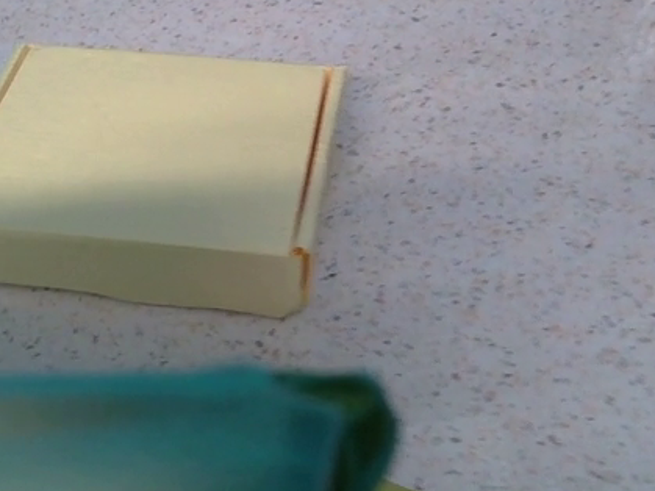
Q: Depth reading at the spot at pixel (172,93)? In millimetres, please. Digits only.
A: 263
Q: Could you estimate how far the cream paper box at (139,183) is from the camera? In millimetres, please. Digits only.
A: 235
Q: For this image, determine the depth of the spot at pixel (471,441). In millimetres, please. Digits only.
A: 224
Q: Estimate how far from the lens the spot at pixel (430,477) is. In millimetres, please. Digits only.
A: 216
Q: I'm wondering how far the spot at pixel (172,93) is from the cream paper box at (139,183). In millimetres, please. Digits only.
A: 50
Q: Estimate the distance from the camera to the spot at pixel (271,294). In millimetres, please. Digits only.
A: 236
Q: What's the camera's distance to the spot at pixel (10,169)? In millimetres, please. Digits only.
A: 240
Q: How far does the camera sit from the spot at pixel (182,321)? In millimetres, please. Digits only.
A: 249
